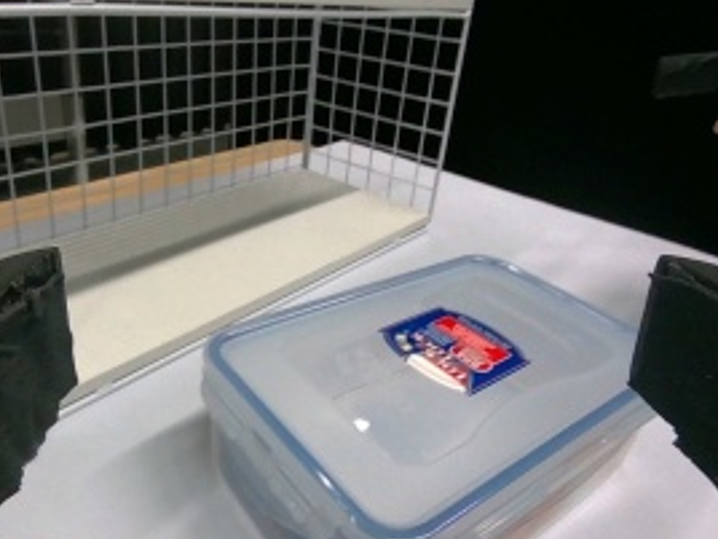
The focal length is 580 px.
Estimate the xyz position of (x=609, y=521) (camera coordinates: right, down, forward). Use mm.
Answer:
(111, 113, 276)

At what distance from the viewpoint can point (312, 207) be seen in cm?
51.8

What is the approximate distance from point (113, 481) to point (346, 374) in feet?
0.380

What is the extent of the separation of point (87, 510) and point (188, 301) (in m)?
0.151

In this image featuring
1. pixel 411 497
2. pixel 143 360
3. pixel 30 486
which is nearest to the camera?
pixel 411 497

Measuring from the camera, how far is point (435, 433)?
0.698 ft

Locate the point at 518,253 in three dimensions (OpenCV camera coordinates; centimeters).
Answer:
(13.7, -1.4, 52.4)

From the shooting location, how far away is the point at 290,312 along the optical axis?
0.875 ft

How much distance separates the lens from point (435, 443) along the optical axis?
20.8cm

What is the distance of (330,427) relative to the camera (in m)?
0.208

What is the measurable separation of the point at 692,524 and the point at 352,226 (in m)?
0.304

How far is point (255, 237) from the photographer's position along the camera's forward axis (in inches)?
17.83

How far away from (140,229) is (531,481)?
1.120 ft

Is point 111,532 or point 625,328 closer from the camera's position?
point 111,532

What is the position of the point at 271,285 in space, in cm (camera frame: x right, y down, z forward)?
(-6.0, 1.1, 39.1)

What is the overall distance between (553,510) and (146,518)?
175 mm

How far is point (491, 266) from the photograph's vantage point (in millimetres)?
339

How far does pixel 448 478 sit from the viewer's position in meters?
0.195

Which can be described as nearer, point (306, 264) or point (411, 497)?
point (411, 497)

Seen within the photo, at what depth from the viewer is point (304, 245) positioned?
45.2 centimetres

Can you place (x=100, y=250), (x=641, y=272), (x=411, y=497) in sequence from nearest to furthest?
1. (x=411, y=497)
2. (x=100, y=250)
3. (x=641, y=272)

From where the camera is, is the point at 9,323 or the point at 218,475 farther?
the point at 218,475
